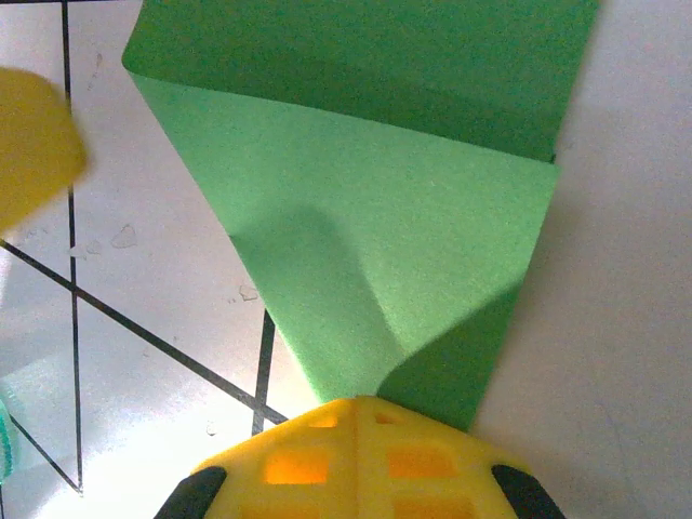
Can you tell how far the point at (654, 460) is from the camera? 6.5 cm
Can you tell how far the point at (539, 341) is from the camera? 7.1 cm
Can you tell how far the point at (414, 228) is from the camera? 7.7 cm
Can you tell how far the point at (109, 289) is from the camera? 14.8 cm
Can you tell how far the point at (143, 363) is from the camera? 14.3 cm
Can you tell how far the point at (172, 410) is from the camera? 13.7 cm
